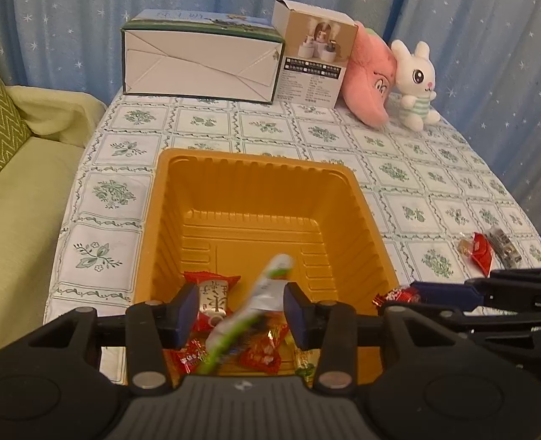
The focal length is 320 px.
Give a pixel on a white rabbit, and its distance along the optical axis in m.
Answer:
(417, 83), 0.560 m

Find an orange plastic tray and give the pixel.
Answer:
[251, 160]

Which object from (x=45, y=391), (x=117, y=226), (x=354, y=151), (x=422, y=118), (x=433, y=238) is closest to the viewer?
(x=45, y=391)

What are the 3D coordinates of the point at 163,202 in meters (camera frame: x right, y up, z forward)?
(-0.093, 0.015, 0.268)

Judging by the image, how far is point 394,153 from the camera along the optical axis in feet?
1.765

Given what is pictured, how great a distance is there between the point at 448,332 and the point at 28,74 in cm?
133.4

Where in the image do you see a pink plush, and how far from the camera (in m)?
[372,79], 0.575 m

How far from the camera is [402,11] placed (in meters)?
0.632

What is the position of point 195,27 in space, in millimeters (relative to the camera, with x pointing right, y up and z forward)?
(-119, 320, 448)

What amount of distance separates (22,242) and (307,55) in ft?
2.532

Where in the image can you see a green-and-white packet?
(272,279)

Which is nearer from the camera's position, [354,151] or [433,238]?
[433,238]

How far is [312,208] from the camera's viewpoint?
376 mm

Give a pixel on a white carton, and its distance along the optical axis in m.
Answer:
(200, 62), 0.480 m

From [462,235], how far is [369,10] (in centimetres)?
56.8

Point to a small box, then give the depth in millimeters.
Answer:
(315, 53), 519 millimeters

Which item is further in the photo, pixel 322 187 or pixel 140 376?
pixel 322 187

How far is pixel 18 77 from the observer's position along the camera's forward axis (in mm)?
842

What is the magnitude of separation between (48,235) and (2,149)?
40.0 cm

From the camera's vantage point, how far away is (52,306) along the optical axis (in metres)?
0.233

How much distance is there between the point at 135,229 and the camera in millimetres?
314

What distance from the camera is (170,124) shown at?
454 millimetres

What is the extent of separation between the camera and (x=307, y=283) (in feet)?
1.057
